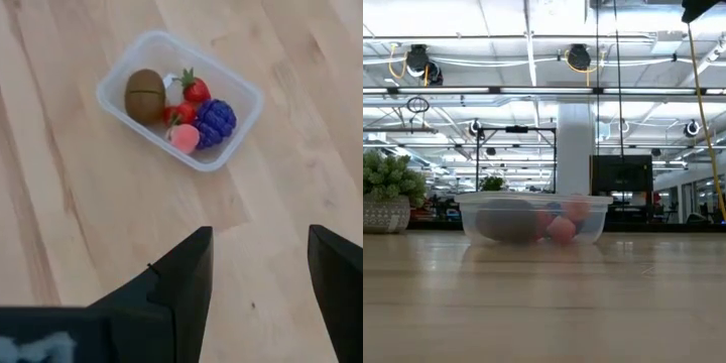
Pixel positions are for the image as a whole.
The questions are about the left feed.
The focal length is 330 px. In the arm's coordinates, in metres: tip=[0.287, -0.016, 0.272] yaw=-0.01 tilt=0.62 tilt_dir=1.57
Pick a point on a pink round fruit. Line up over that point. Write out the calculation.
Pink round fruit: at (183, 136)
Spot straight below the gripper: (237, 262)
Error right in the image ~ -0.061 m
Error up in the image ~ 0.133 m
Image right, in the arm's axes = (cos(yaw), sin(yaw)) = (cos(-0.01), sin(-0.01)) = (1.000, -0.010)
Image up, in the arm's axes = (-sin(yaw), cos(yaw)) = (0.010, 1.000)
Move = error right * image right + error up * image up = -0.061 * (1.000, -0.010) + 0.133 * (0.010, 1.000) = (-0.060, 0.134) m
New position = tip + move = (0.287, -0.016) + (-0.060, 0.134) = (0.227, 0.118) m
Distance to move = sqrt((-0.060)**2 + 0.134**2) = 0.147 m
Lined up before the move (within 0.02 m)? 0.147 >= 0.02, so no
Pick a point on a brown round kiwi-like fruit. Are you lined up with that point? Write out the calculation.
Brown round kiwi-like fruit: at (144, 95)
Spot straight below the gripper: (237, 262)
Error right in the image ~ -0.109 m
Error up in the image ~ 0.184 m
Image right, in the arm's axes = (cos(yaw), sin(yaw)) = (cos(-0.01), sin(-0.01)) = (1.000, -0.010)
Image up, in the arm's axes = (-sin(yaw), cos(yaw)) = (0.010, 1.000)
Move = error right * image right + error up * image up = -0.109 * (1.000, -0.010) + 0.184 * (0.010, 1.000) = (-0.107, 0.185) m
New position = tip + move = (0.287, -0.016) + (-0.107, 0.185) = (0.180, 0.169) m
Distance to move = sqrt((-0.107)**2 + 0.185**2) = 0.214 m
Lined up (within 0.02 m)? 0.214 >= 0.02, so no
